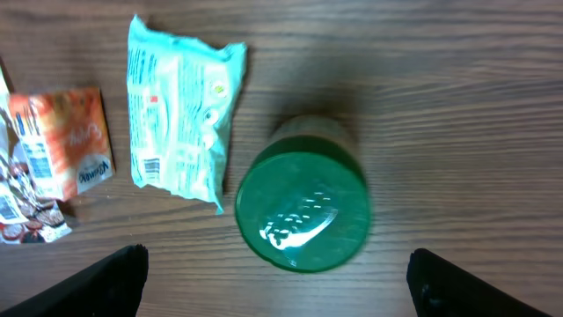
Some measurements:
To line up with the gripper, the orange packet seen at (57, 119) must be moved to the right in this image.
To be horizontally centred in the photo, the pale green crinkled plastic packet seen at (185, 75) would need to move right.
